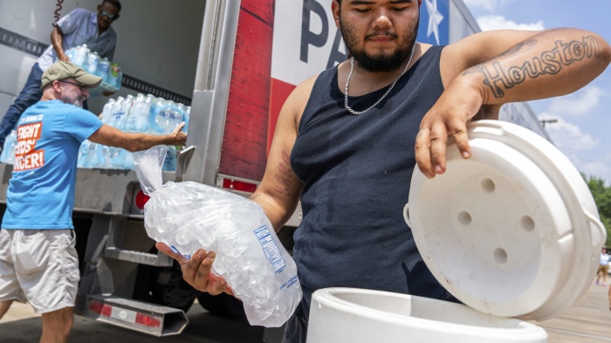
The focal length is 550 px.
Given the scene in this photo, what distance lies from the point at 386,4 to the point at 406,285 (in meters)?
0.76

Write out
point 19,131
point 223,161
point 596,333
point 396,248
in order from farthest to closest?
1. point 596,333
2. point 19,131
3. point 223,161
4. point 396,248

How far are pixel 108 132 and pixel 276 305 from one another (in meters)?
2.42

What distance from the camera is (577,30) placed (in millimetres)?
1268

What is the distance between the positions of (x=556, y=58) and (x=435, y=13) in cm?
355

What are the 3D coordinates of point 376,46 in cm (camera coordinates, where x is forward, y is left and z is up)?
(156, -20, 35)

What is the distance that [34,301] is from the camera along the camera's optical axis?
10.7 feet

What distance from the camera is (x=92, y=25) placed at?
5285mm

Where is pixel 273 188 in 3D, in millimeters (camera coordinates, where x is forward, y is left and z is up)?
(1855, 107, -55)

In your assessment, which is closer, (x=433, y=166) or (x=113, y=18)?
(x=433, y=166)

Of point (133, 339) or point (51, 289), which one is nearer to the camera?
point (51, 289)

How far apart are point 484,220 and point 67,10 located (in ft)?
17.0

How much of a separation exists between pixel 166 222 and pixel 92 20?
4.51 meters

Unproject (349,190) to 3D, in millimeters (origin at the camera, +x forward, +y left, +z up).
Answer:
(1528, -121, -53)

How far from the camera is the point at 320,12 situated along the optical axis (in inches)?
143

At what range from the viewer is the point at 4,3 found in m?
4.68

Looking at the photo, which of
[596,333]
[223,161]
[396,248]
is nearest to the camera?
[396,248]

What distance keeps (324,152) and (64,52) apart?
13.5ft

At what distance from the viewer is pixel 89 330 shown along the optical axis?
4.82m

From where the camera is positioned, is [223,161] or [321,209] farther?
[223,161]

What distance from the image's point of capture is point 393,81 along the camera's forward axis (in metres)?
1.61

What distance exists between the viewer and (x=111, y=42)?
545cm

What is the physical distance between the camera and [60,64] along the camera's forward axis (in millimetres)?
3717
